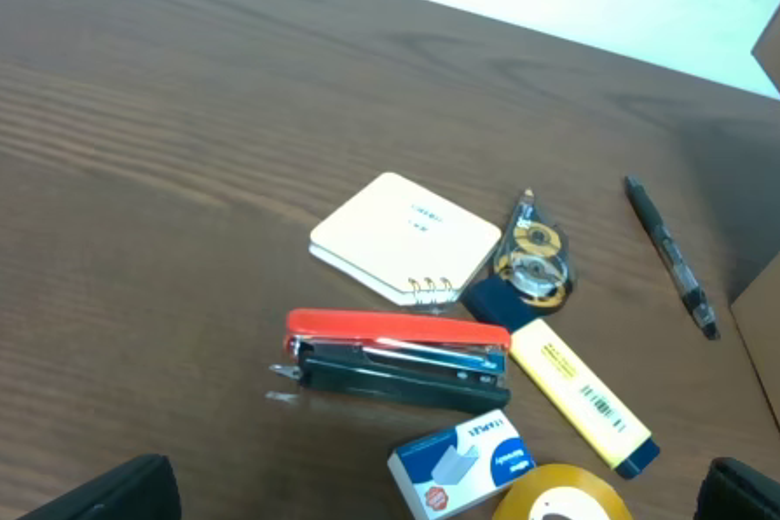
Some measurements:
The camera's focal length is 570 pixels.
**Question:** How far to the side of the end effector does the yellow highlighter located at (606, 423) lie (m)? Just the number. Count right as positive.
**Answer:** +0.077

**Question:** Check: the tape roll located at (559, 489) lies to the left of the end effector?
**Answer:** No

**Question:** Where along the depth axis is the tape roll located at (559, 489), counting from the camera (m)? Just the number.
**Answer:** 0.221

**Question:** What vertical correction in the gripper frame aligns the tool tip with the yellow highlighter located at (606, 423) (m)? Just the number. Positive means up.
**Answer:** -0.093

